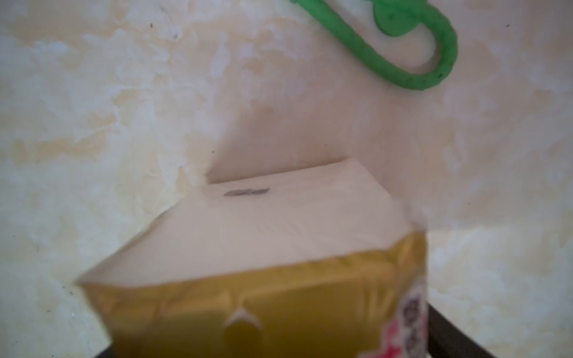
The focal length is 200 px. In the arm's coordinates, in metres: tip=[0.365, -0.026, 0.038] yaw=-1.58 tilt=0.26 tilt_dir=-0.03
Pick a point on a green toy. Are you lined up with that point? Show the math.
Green toy: at (398, 15)
Spot straight below the gripper: (289, 254)
Gap right in the picture ≈ 0.048 m
Gap up in the picture ≈ 0.117 m
Picture right, in the arm's axes = (cos(yaw), sin(yaw)) = (cos(-1.58), sin(-1.58)) = (-0.009, -1.000)
Picture up, in the arm's axes = (-sin(yaw), cos(yaw)) = (1.000, -0.009)
Move = gap right × picture right + gap up × picture up = 0.048 × (-0.009, -1.000) + 0.117 × (1.000, -0.009) = (0.117, -0.049) m
Goal = tip + move = (0.365, -0.026) + (0.117, -0.049) = (0.482, -0.075) m
Distance to move = √(0.117² + (-0.049)²) = 0.127 m
Lined up (within 0.02 m)? 0.127 ≥ 0.02, so no
